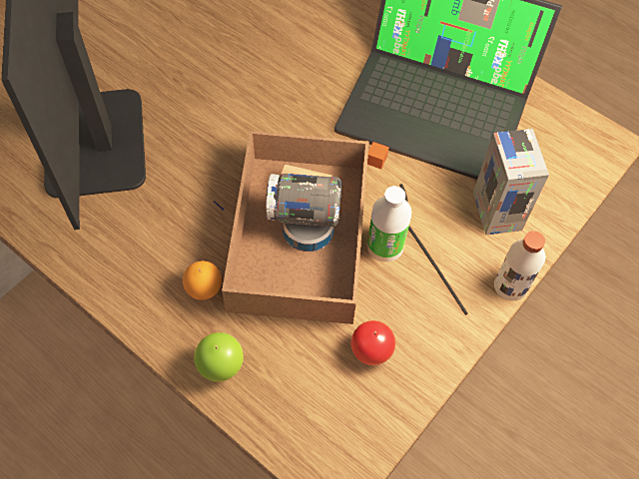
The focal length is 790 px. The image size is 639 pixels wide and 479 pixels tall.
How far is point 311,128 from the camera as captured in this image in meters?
1.419

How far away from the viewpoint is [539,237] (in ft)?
3.748

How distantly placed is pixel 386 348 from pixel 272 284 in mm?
221

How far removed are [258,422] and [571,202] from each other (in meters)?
0.651

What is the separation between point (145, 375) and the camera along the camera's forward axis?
212.2 cm

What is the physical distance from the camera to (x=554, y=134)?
4.673ft

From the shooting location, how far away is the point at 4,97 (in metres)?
1.438

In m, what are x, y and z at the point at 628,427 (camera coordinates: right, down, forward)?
(0.816, 0.497, 2.080)

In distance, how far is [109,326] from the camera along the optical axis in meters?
1.218

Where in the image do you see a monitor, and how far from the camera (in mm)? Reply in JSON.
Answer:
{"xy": [53, 98], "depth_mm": 1078}

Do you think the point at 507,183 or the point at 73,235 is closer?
the point at 507,183

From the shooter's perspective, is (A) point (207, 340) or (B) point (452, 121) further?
(B) point (452, 121)

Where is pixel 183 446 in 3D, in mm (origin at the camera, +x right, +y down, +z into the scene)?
(-351, 534, 2029)

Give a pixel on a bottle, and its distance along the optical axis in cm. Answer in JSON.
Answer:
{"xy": [388, 226], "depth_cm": 119.1}

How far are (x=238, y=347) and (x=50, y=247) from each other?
0.376 meters

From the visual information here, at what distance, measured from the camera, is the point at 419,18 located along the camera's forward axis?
142.0cm

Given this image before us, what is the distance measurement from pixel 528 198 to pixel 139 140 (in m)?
0.671

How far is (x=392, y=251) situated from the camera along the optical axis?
1.258m

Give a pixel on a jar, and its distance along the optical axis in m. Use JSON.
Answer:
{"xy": [304, 199], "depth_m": 1.210}

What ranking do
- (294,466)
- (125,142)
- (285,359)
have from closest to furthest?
(294,466) → (285,359) → (125,142)
